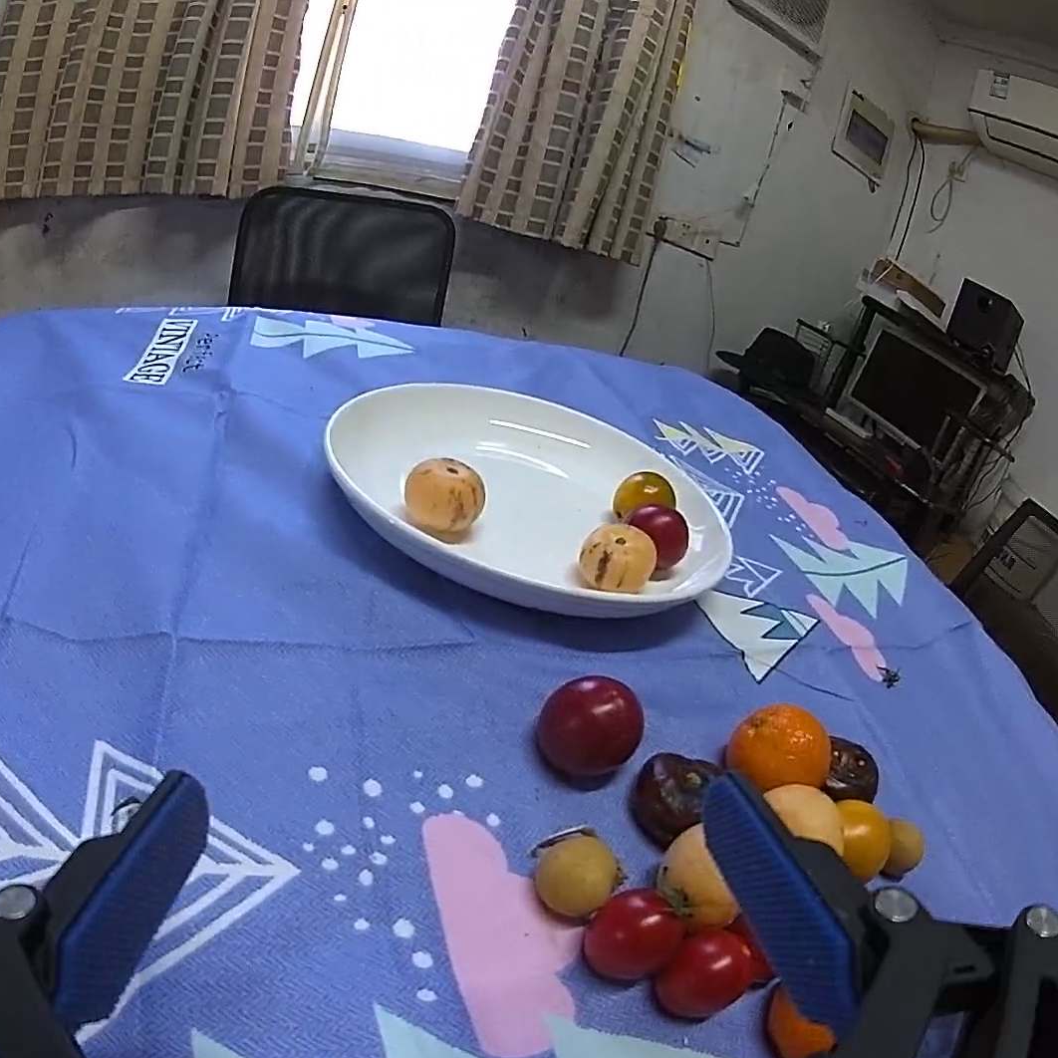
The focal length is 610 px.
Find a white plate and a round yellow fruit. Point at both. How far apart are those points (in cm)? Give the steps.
White plate: at (550, 463), depth ≈ 44.1 cm
Round yellow fruit: at (444, 495), depth ≈ 30.9 cm
Gap across the image ≈ 9.0 cm
Depth gap = 44.1 - 30.9 = 13.2 cm
Total distance = √(gap across the image² + depth gap²) = √(9.0² + 13.2²) = 16.0 cm
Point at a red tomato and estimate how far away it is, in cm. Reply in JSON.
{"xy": [633, 935], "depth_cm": 15.6}
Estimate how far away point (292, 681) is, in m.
0.23
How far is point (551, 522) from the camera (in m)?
0.37
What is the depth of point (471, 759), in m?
0.23
